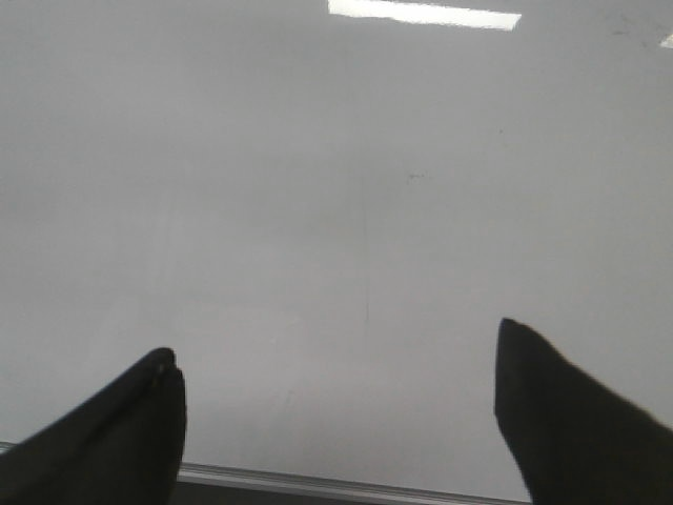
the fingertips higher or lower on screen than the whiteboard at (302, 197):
lower
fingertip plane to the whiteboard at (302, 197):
20.9 cm
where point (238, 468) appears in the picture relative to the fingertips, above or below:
below
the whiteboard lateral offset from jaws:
left 2.4 cm
